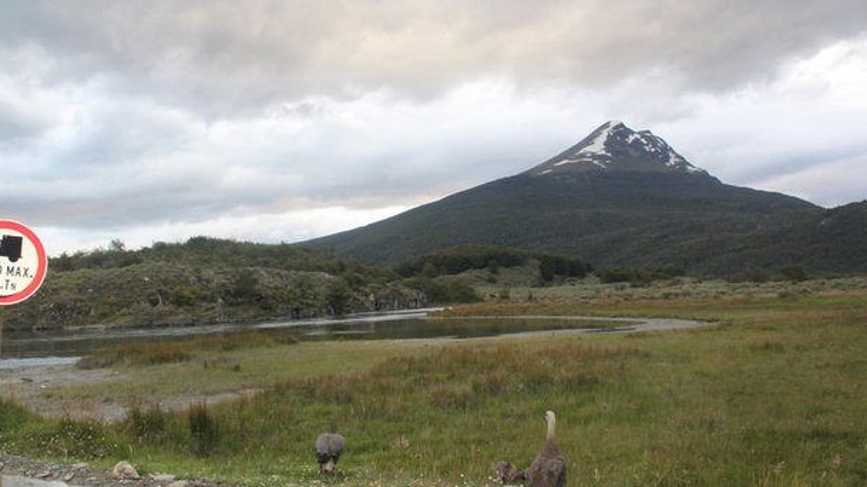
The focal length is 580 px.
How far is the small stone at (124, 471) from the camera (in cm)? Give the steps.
Edges: (111, 473), (140, 475)
Real size ≈ 36.2 cm
Apparent size = √((140 − 111)² + (475 − 473)²) = 29 px
Distance from the camera = focal length × real size / apparent size = 580 × 36.2 / 29 = 724.0 cm
